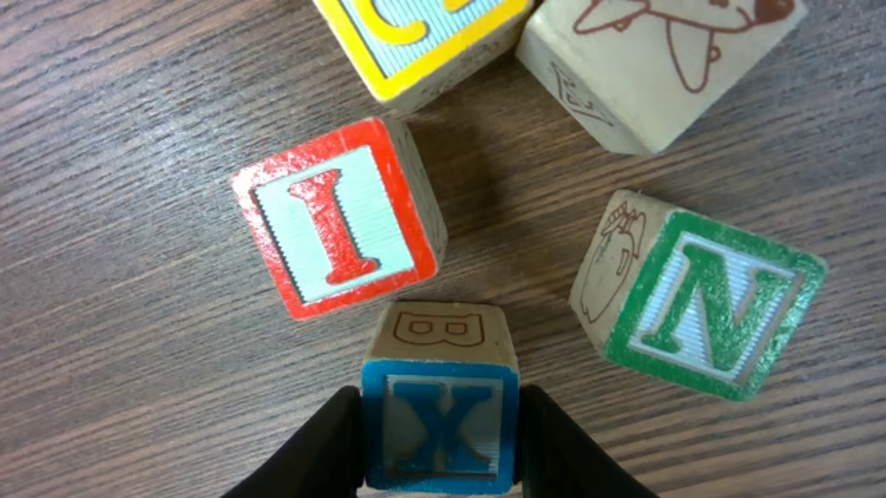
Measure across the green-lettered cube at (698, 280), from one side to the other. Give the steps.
Actual size ~ 2.9 cm
Opposite edges: (664, 378), (719, 223)
Apparent size = sqrt((719 - 664)**2 + (378 - 223)**2) = 164 px
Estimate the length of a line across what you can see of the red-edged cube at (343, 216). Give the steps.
Actual size ~ 2.9 cm
Opposite edges: (313, 140), (376, 296)
Apparent size = sqrt((376 - 313)**2 + (296 - 140)**2) = 168 px
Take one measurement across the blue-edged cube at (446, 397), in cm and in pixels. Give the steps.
Actual size ~ 2.9 cm
Opposite edges: (363, 394), (517, 401)
Apparent size = sqrt((517 - 363)**2 + (401 - 394)**2) = 154 px
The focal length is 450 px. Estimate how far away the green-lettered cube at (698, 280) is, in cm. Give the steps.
Depth = focal length * actual size / apparent size = 450 * 2.9 / 164 = 8.0 cm
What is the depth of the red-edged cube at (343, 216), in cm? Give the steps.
Depth = focal length * actual size / apparent size = 450 * 2.9 / 168 = 7.8 cm
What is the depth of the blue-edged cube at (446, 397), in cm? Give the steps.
Depth = focal length * actual size / apparent size = 450 * 2.9 / 154 = 8.5 cm
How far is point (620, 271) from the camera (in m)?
0.08
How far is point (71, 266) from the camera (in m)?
0.12
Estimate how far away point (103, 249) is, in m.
0.12
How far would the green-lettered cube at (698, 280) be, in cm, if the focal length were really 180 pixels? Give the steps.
Depth = focal length * actual size / apparent size = 180 * 2.9 / 164 = 3.2 cm
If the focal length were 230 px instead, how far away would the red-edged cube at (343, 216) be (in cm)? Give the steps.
Depth = focal length * actual size / apparent size = 230 * 2.9 / 168 = 4.0 cm
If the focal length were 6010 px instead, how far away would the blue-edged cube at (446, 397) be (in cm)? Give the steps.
Depth = focal length * actual size / apparent size = 6010 * 2.9 / 154 = 113.2 cm
